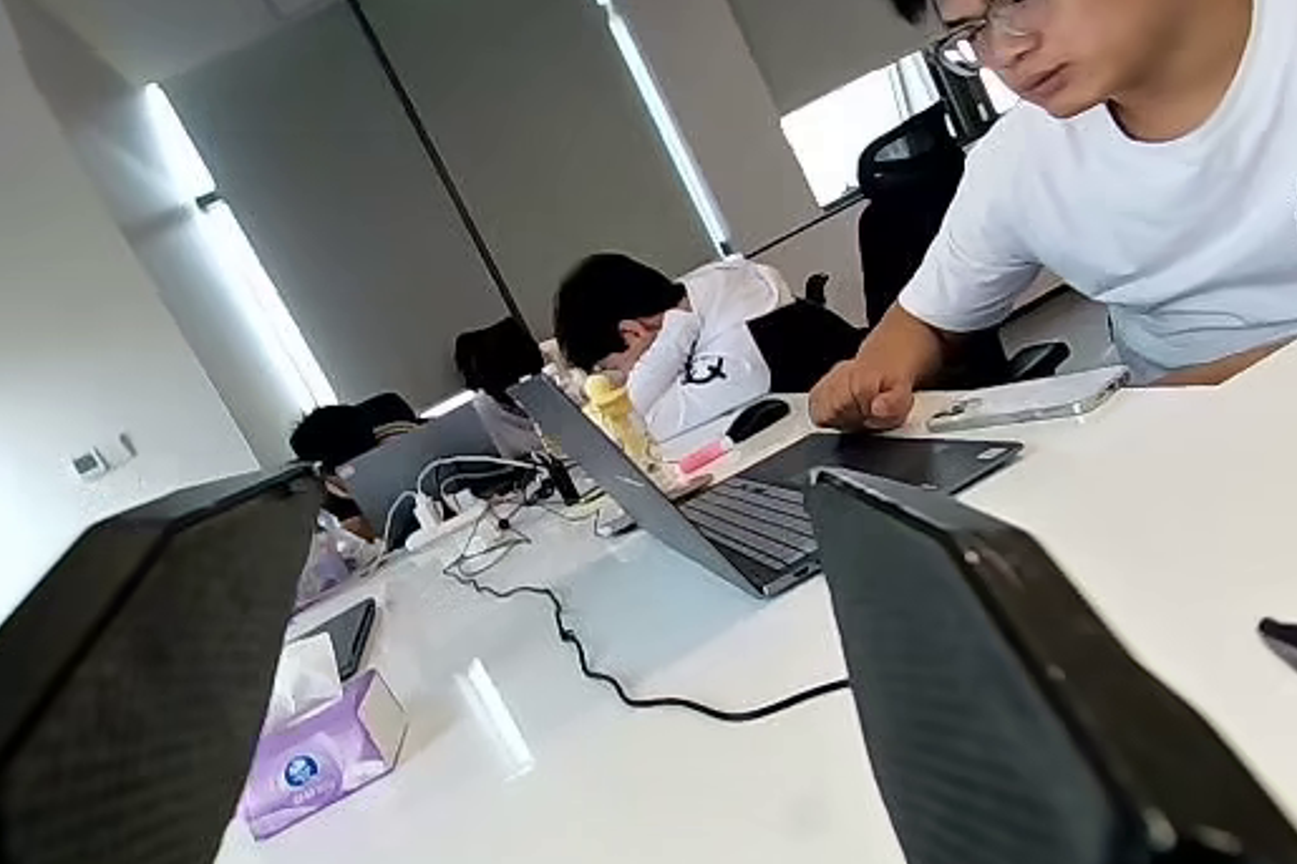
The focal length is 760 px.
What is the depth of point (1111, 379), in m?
0.666
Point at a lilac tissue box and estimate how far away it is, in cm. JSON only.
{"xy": [326, 754], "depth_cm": 63.1}
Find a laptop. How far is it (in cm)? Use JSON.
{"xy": [769, 540], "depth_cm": 68.8}
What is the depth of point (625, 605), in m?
0.743
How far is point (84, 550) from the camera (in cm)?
6.7
